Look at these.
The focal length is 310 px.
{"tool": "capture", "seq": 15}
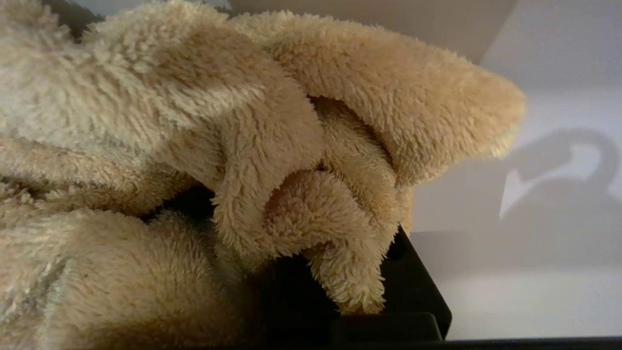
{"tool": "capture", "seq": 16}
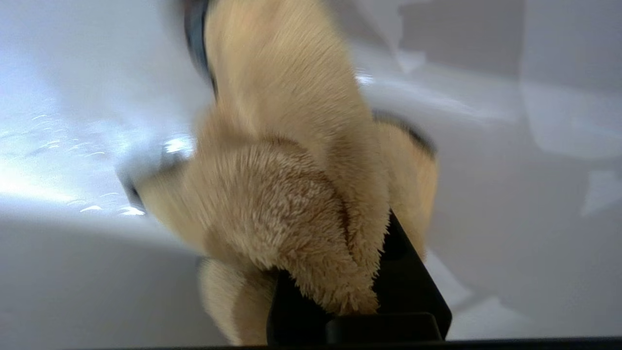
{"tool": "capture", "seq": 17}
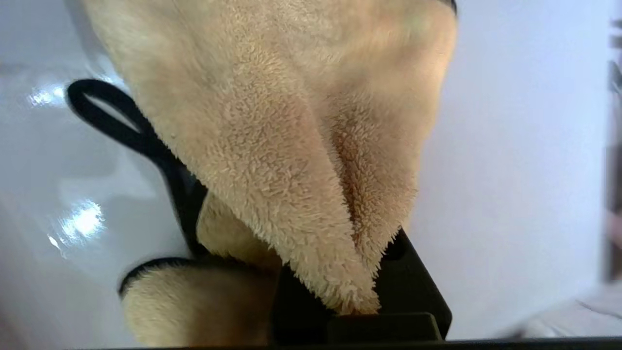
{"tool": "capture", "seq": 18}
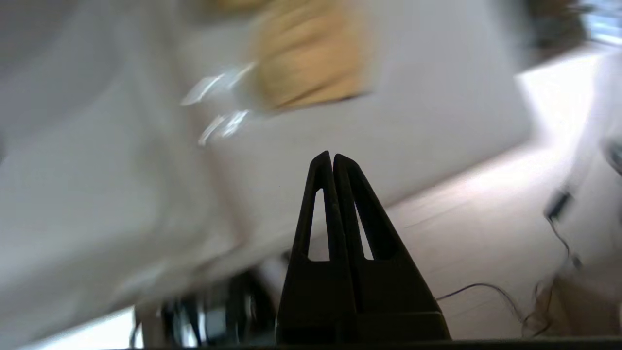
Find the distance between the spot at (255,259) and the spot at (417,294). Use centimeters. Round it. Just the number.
30
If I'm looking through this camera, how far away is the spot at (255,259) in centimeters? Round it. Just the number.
35
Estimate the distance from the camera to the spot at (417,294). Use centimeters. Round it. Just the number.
7
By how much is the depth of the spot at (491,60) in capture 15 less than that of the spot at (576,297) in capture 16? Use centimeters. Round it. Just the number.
7
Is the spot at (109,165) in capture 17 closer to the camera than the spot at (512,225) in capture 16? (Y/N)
Y
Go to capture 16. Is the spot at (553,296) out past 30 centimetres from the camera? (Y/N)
N
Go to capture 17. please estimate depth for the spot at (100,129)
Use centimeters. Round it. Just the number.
13
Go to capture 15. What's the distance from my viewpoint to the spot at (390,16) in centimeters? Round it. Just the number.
10
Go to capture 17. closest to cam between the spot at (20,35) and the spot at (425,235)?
spot at (20,35)
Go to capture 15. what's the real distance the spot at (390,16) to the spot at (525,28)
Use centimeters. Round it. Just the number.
5
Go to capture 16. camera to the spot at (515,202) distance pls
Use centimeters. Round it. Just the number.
18
